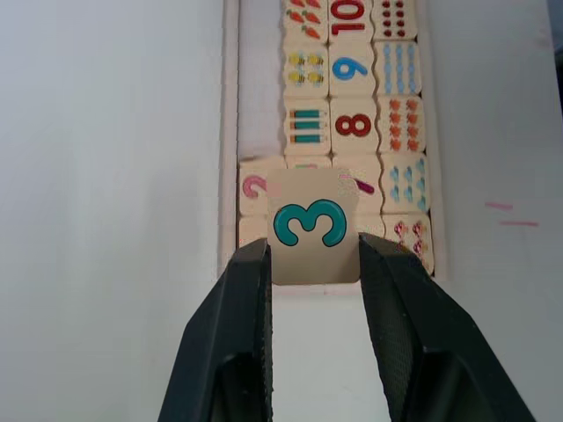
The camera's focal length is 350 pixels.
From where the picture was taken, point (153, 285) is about 20 centimetres away.
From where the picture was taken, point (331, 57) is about 21 centimetres away.
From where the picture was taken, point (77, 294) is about 20 centimetres away.
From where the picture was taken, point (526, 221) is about 20 centimetres away.
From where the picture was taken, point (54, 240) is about 20 centimetres away.
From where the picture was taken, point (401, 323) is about 7 centimetres away.
